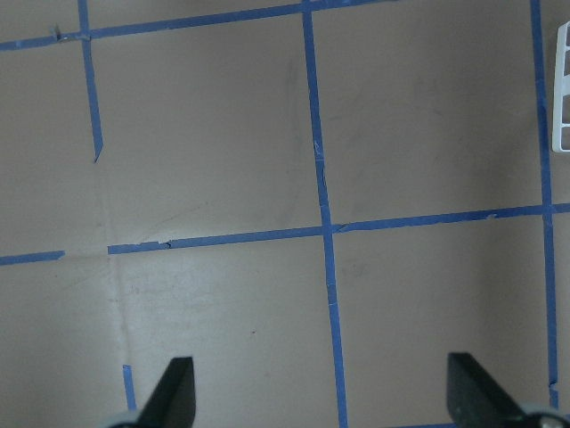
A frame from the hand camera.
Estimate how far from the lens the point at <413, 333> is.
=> 46.3 centimeters
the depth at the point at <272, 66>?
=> 44.5 centimeters
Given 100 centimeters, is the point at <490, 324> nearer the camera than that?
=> Yes
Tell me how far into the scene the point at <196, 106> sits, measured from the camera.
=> 45.2 centimeters
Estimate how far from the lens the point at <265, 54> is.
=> 44.4 centimeters
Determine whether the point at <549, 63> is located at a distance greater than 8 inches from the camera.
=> Yes
